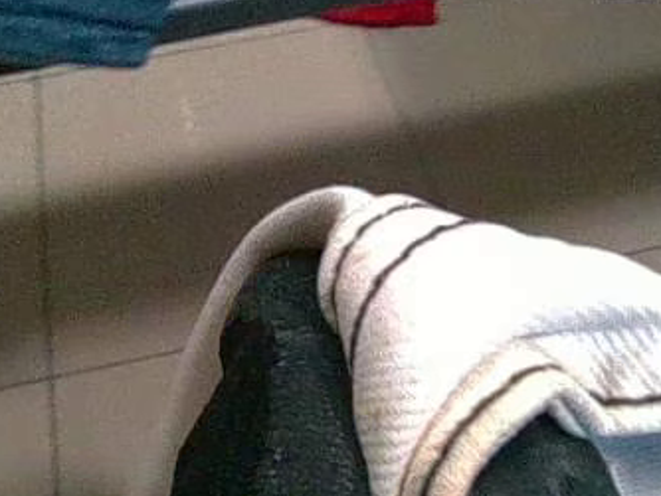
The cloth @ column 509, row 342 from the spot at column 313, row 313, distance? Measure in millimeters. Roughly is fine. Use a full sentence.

The cloth @ column 509, row 342 and the spot at column 313, row 313 sit about 19 mm from each other.

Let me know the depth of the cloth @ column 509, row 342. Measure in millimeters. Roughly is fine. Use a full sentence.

The range from the camera to the cloth @ column 509, row 342 is 68 mm.

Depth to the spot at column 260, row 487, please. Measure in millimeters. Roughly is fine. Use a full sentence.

The spot at column 260, row 487 sits 60 mm from the camera.

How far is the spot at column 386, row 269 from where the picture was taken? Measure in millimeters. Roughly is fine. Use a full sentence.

The estimated depth of the spot at column 386, row 269 from the camera is 73 mm.

